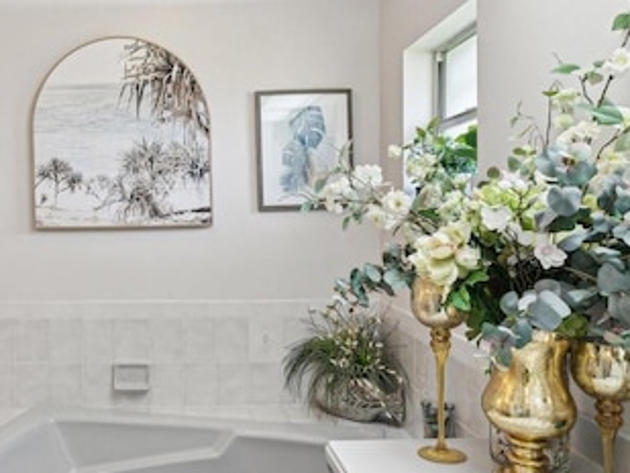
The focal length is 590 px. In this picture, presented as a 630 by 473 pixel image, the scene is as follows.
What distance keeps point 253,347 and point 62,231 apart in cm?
102

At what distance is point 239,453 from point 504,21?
180 centimetres

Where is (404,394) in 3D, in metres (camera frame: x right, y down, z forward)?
(0.33, 0.63, 2.47)

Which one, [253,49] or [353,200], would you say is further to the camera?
[253,49]

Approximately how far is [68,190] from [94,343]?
2.31 feet

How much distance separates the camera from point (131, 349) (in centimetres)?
259

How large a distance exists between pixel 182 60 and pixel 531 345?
2.03m

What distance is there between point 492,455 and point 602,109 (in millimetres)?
727

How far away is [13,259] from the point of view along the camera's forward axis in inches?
98.2

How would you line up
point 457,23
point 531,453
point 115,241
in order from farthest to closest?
point 115,241
point 457,23
point 531,453

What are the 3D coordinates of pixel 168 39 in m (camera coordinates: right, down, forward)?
(-0.68, -0.90, 2.62)

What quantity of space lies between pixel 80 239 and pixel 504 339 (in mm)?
2085

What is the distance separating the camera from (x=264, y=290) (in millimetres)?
2720

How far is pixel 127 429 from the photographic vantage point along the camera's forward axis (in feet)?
7.96

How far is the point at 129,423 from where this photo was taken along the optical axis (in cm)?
242

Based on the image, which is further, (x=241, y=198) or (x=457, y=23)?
(x=241, y=198)

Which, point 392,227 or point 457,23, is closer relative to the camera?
point 392,227

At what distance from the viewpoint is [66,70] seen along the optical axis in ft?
8.21

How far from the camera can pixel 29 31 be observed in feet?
8.17

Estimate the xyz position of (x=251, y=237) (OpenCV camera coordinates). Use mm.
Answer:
(-307, 4, 2706)

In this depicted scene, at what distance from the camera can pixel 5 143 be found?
97.5 inches

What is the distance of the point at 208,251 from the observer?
2670mm

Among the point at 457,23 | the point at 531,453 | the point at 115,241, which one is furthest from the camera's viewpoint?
the point at 115,241
